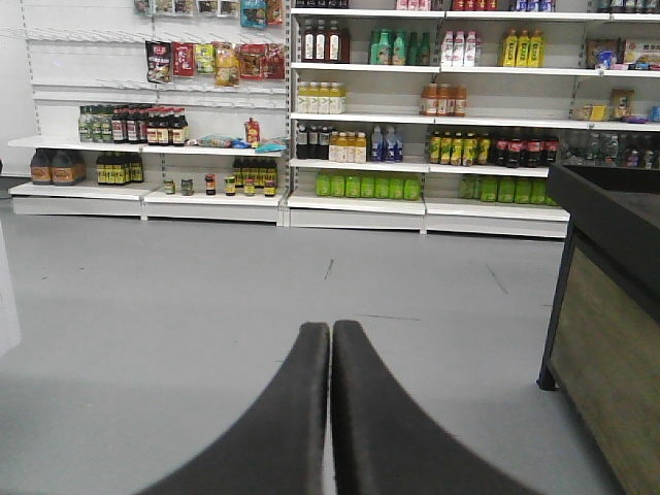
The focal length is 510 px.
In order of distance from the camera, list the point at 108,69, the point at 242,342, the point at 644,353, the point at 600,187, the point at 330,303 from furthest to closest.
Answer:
the point at 108,69
the point at 330,303
the point at 242,342
the point at 600,187
the point at 644,353

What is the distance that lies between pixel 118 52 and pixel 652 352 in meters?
3.375

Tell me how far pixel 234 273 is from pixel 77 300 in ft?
2.248

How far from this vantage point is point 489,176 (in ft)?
10.709

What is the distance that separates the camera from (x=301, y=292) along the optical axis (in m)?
2.315

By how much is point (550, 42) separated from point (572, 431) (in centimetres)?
245.3

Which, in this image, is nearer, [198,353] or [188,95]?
[198,353]

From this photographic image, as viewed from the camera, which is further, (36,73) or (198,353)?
(36,73)

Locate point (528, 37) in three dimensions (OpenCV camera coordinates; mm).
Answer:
(1147, -1097, 2919)

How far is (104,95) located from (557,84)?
2.931m

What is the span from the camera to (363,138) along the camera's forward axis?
311.6cm

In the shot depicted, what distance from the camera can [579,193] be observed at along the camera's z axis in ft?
4.204

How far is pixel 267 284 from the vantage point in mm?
2403

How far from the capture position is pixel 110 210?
3312mm

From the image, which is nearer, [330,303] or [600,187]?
[600,187]

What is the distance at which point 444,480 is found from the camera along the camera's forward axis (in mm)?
60

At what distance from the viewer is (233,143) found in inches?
128.02

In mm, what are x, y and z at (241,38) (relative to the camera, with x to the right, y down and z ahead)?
(-542, -1231, 3290)

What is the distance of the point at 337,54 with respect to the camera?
2.986 meters

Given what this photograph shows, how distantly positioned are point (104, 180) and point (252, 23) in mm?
1431

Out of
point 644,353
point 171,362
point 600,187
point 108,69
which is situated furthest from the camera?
point 108,69

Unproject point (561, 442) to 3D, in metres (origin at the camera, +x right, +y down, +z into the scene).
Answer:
(0.643, 0.582, 1.406)

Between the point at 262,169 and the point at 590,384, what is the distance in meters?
2.484
